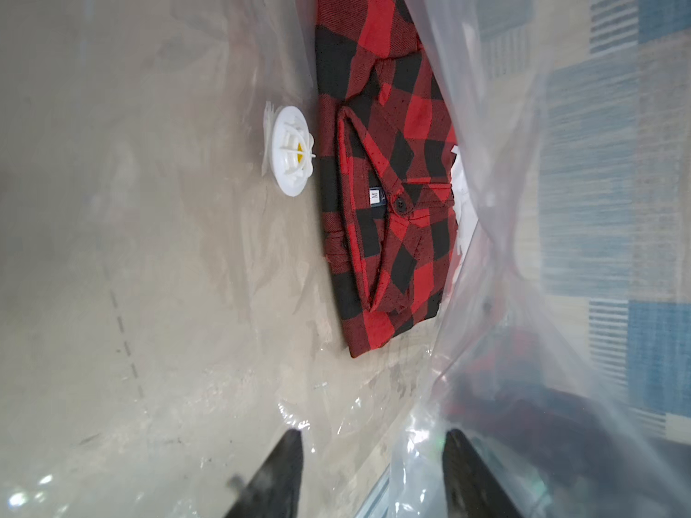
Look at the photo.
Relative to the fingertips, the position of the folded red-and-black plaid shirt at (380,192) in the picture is higher.
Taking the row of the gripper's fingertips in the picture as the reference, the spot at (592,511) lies below it.
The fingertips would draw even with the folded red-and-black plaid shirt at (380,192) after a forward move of 0.220 m.
